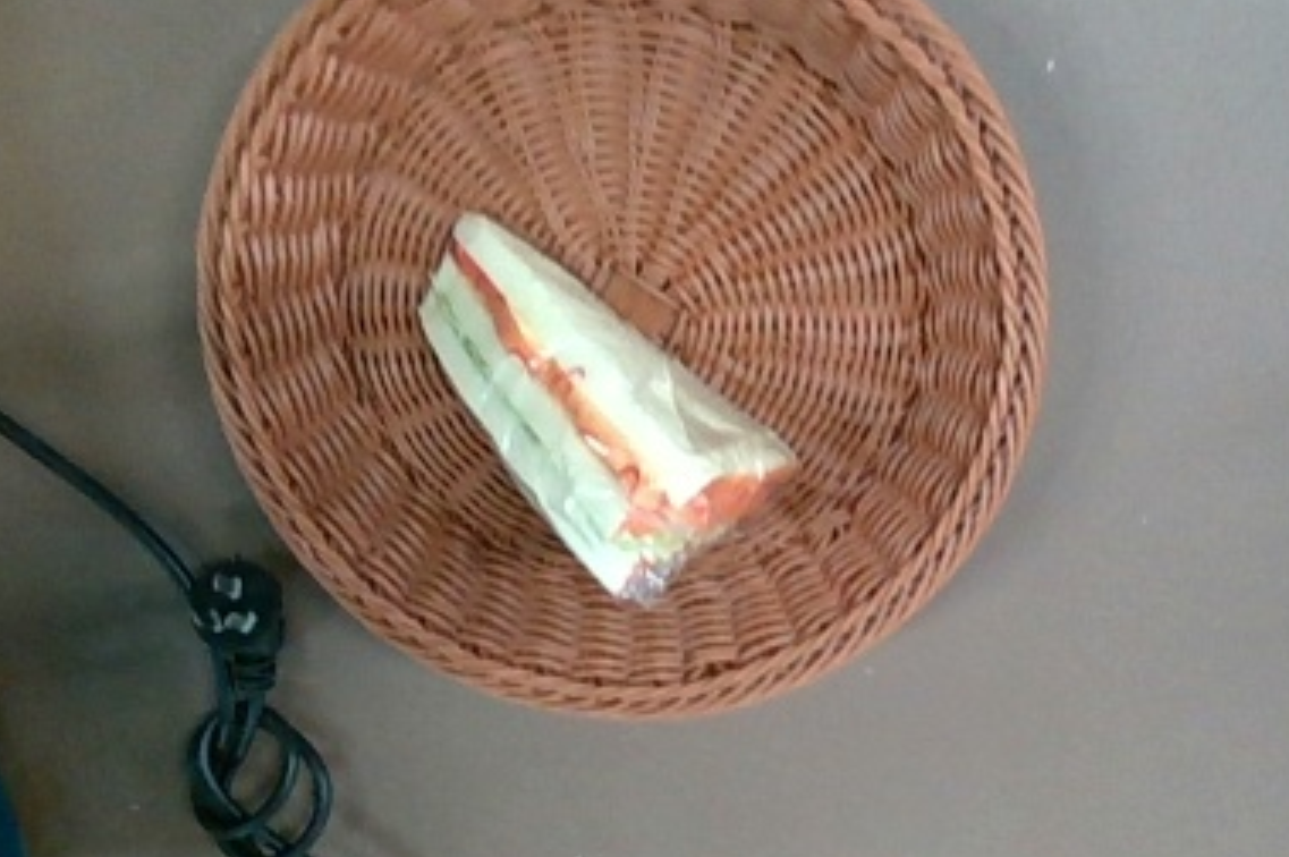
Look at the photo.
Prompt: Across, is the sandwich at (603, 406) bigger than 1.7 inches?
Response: yes

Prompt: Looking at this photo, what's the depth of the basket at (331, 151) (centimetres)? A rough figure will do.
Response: Along the camera's viewing axis, the basket at (331, 151) is 47 centimetres out.

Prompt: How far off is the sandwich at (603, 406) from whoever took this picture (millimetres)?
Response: The camera sees the sandwich at (603, 406) at a depth of 426 millimetres.

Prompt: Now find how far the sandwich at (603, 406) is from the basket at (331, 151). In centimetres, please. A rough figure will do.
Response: Measured point to point, the basket at (331, 151) and the sandwich at (603, 406) are 14 centimetres apart.

